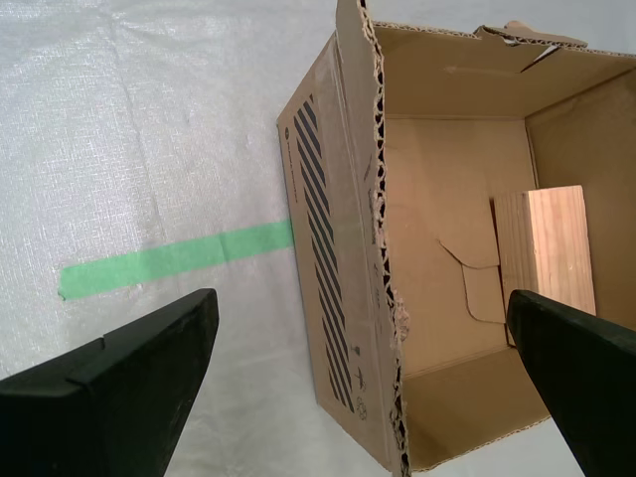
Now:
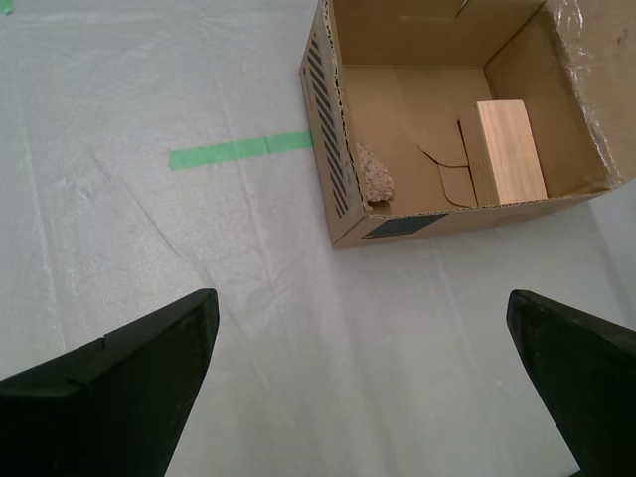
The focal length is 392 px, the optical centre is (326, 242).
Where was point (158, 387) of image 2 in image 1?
on the gripper
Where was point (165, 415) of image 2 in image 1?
on the gripper
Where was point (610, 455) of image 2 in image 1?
on the gripper
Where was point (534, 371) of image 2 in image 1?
on the gripper
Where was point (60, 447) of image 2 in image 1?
on the gripper
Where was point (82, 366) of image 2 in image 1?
on the gripper
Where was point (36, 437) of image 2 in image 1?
on the gripper
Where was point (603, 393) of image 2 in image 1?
on the gripper
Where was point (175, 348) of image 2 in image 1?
on the gripper
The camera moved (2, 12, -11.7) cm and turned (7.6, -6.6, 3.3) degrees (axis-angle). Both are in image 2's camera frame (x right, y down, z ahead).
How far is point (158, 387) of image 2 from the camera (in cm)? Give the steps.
In image 1: it moves with the camera, so can't triangulate
Depth: about 7.6 cm
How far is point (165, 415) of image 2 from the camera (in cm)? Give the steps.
In image 1: it moves with the camera, so can't triangulate
Depth: about 7.9 cm
